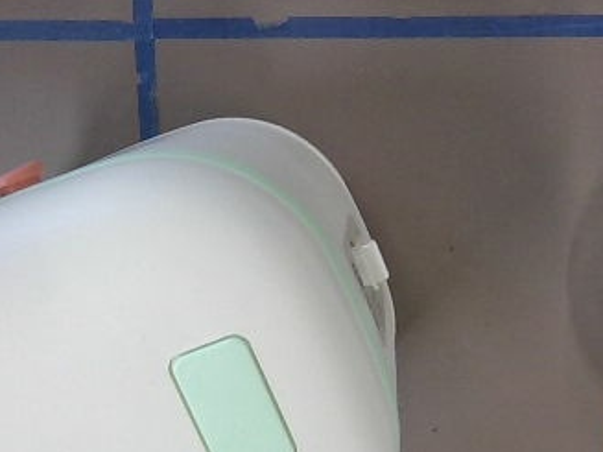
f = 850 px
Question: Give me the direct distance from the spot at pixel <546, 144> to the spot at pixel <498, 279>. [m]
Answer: approx. 0.072 m

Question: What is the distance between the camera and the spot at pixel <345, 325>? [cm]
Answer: approx. 26.8 cm

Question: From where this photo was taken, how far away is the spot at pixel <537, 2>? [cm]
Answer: approx. 39.1 cm

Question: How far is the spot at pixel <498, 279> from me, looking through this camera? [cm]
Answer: approx. 42.7 cm

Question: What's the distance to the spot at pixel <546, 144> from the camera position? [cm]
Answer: approx. 40.7 cm

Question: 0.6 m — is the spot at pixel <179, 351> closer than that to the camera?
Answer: yes

